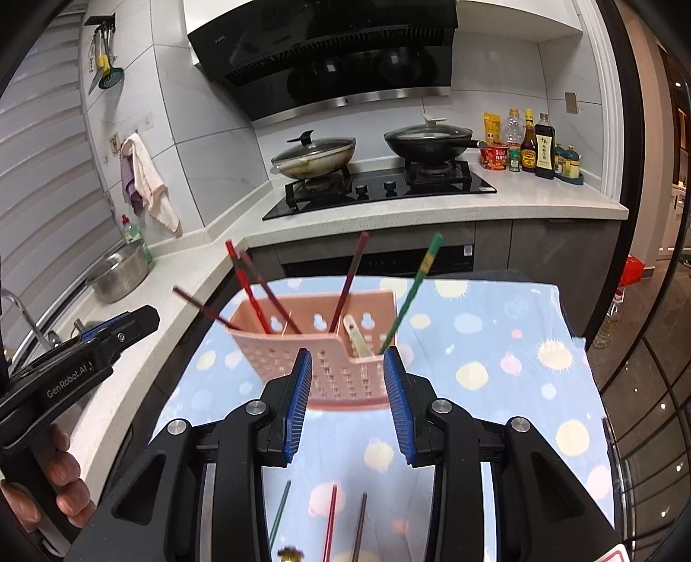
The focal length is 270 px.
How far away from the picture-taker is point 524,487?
4.1cm

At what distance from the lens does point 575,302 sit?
0.770 metres

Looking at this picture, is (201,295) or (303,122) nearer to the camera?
(201,295)

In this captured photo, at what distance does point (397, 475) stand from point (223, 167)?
1.058 m

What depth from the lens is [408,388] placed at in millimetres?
90

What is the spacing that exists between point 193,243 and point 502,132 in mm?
1371

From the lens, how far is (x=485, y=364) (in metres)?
0.338

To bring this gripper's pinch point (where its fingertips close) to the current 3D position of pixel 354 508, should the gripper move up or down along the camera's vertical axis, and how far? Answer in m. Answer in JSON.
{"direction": "down", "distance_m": 0.201}

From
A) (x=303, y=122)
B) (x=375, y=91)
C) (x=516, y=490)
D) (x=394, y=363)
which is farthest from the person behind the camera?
(x=303, y=122)

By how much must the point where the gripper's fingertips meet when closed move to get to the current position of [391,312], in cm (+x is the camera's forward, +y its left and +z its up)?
(16.2, -4.8, 1.2)

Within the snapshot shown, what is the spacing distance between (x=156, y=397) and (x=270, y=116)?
115.8 centimetres

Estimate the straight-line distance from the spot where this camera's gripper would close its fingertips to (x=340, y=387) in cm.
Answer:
19.1

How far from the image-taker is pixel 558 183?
729 millimetres

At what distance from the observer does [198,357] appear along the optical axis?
1.485 feet

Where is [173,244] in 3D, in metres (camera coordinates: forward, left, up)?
(0.815, 0.631, 0.165)

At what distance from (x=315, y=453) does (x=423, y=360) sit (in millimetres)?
199

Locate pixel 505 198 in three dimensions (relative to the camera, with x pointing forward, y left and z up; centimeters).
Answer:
(65.3, -46.6, 27.1)

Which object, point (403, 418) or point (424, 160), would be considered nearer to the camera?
point (403, 418)

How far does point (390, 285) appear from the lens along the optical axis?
0.497 m

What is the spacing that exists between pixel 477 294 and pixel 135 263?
94.3 cm

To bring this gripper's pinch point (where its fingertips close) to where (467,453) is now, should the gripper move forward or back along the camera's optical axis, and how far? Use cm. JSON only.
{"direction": "back", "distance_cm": 7.3}

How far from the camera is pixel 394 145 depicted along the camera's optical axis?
825 millimetres

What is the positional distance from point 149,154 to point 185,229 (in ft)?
1.003

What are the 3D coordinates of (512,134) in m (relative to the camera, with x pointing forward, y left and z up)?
(0.878, -0.741, 0.700)

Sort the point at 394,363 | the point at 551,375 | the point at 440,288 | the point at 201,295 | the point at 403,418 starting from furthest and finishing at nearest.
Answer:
the point at 201,295 → the point at 440,288 → the point at 551,375 → the point at 394,363 → the point at 403,418

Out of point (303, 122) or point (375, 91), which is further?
point (303, 122)

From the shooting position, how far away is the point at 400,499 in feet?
0.722
